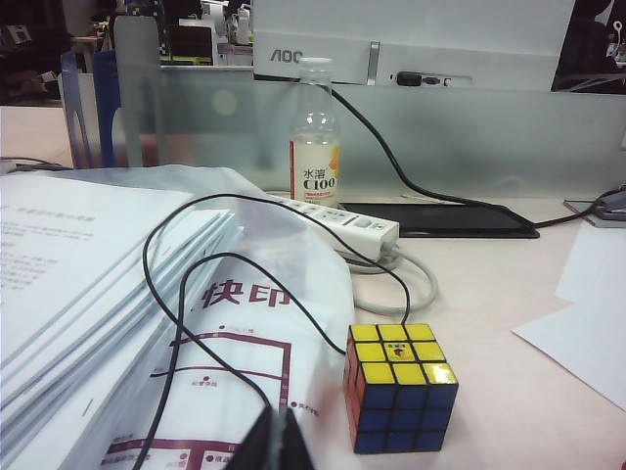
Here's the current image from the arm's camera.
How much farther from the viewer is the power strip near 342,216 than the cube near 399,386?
It's 25.3 cm farther away.
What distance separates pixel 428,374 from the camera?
Around 26.7 cm.
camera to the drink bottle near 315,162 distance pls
About 55.6 cm.
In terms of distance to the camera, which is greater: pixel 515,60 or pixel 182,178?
Farther: pixel 515,60
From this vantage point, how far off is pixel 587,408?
32.5 cm or so.
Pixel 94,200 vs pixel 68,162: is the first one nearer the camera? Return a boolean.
true
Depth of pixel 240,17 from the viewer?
Depth: 352.6 cm.
